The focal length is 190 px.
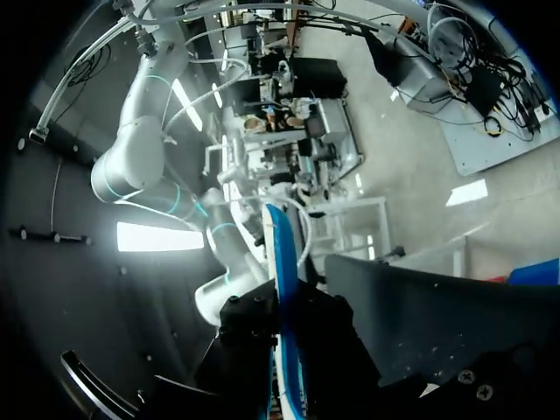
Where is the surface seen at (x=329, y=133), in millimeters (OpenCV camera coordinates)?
(411, -766, 1579)

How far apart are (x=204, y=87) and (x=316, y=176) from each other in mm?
4581

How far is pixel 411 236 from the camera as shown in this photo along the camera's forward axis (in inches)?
40.91

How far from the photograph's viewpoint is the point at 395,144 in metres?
1.059

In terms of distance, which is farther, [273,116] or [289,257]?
[273,116]

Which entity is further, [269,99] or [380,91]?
[269,99]

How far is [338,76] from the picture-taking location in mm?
1435

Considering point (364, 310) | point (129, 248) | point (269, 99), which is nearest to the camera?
point (364, 310)

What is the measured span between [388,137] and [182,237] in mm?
2956

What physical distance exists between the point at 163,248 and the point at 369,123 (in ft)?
8.842

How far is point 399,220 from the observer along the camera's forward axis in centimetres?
117.4

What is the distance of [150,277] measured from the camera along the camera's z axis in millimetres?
2372

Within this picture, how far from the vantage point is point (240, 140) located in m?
1.627

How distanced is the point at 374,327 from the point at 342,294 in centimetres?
18.6

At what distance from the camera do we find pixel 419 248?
959mm

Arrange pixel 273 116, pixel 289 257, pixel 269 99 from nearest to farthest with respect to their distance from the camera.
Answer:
pixel 289 257 → pixel 269 99 → pixel 273 116

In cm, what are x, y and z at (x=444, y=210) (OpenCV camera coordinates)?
(85.6, -2.7, 72.7)

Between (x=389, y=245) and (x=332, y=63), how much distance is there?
1918mm

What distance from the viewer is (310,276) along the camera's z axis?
1.217 meters

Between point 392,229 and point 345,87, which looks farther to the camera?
point 345,87

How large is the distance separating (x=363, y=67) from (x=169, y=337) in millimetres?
4697

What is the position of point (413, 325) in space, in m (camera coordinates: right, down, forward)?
(0.170, 0.147, 0.169)

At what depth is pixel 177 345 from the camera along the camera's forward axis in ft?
8.182
